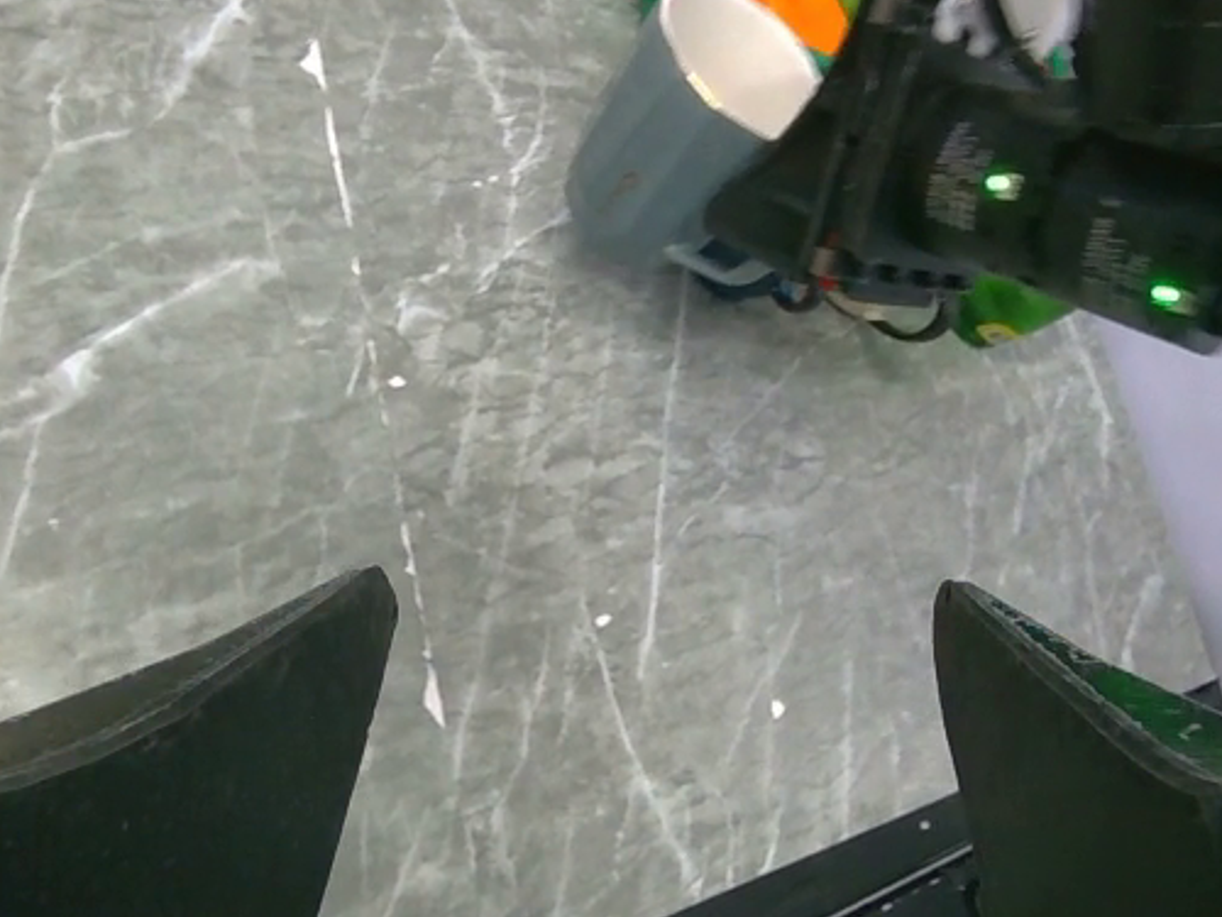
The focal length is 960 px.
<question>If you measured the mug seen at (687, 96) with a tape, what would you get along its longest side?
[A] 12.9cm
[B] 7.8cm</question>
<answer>[A]</answer>
